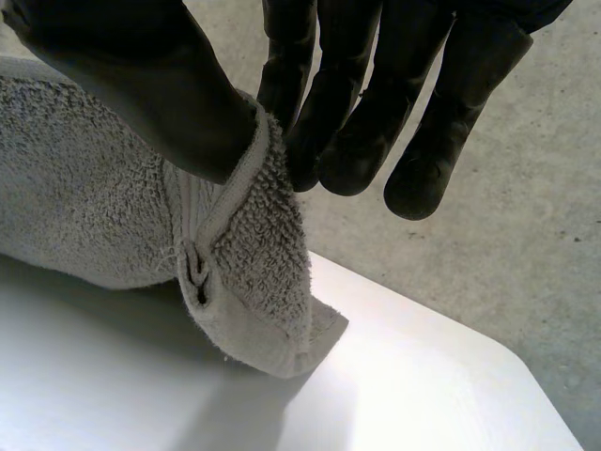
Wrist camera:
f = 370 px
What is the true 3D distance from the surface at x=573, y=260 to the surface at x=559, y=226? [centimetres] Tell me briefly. About 6.0 cm, straight-line.
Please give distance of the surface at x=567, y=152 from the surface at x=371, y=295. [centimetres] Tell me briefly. Around 37.8 cm, point to point.
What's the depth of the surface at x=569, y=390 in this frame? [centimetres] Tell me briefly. The depth is 61.9 cm.
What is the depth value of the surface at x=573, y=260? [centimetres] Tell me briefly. Looks like 59.0 cm.
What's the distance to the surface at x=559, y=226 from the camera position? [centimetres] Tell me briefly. Depth: 58.8 cm.
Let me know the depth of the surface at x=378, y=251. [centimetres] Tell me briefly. The depth is 66.4 cm.
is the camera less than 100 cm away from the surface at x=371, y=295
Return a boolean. True
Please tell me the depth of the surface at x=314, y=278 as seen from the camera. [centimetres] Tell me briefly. It's 58.9 cm away.
